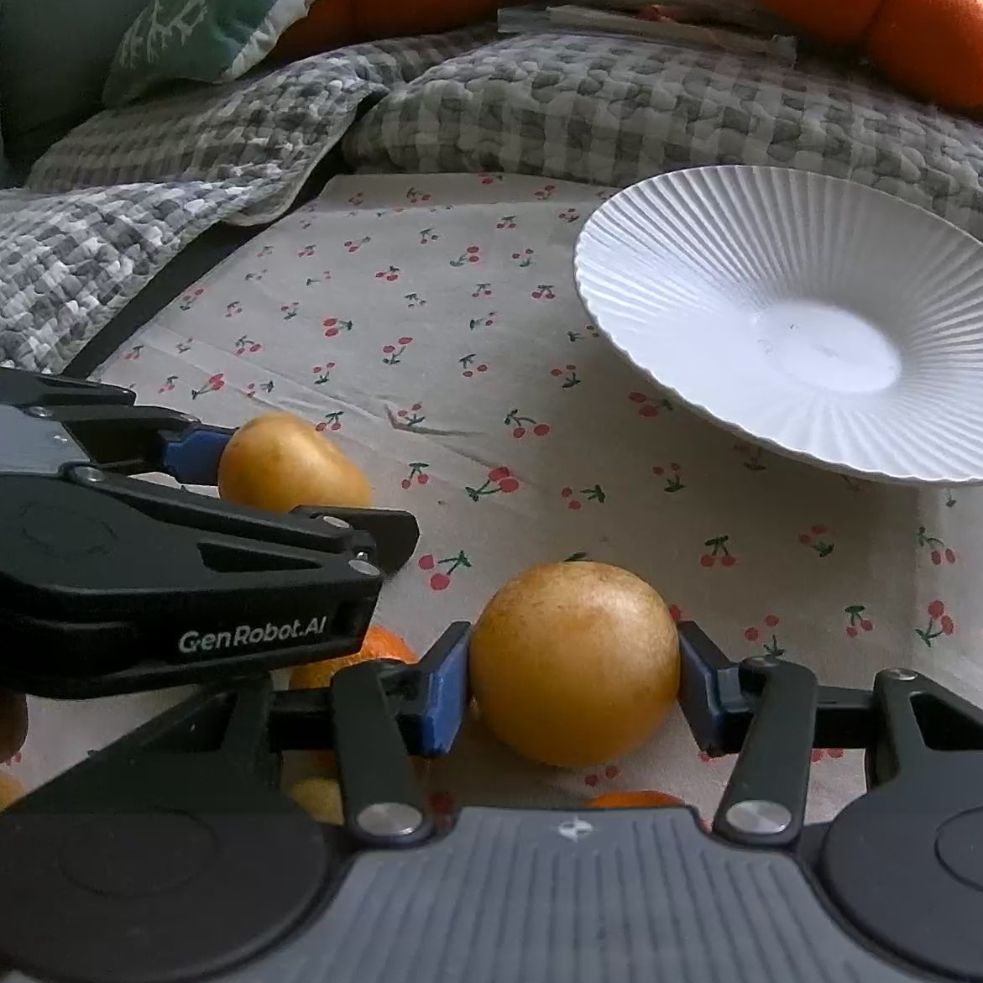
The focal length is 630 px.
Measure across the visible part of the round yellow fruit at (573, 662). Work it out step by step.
True size ≈ 4.3 cm
Edge pixels: (564, 562), (584, 765)
Apparent size = √((584 - 564)² + (765 - 562)²) = 204 px
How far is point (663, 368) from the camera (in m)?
0.19
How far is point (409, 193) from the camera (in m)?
0.36
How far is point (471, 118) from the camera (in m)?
0.34
